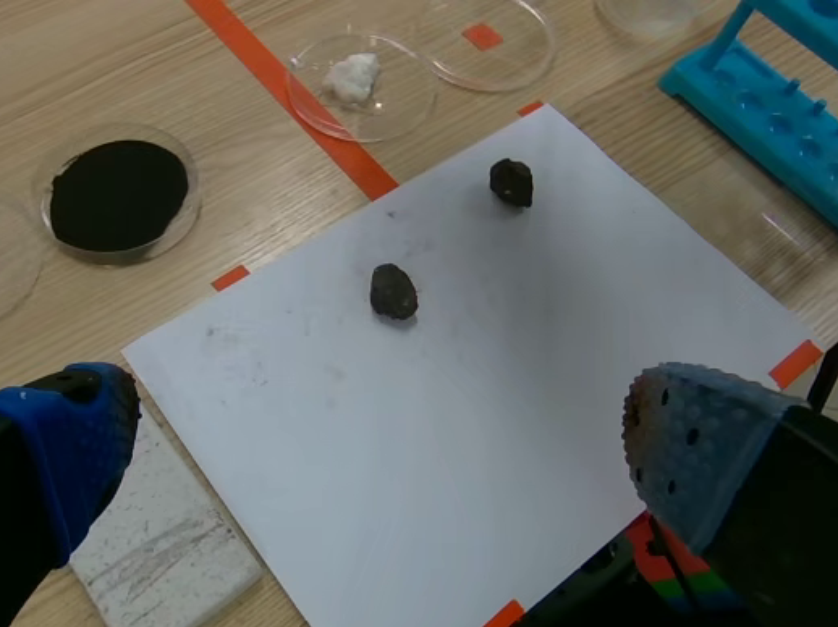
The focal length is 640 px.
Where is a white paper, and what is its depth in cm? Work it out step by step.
Pixel: (452, 420)
Edge pixels: (370, 206), (606, 542)
Size in the image = √((606 − 370)² + (542 − 206)²) = 411 px
Real size ≈ 21.4 cm
Depth = focal length × real size / size in the image = 640 × 21.4 / 411 = 33.3 cm
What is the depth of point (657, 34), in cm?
42.6
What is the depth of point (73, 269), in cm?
33.6
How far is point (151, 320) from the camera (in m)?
0.325
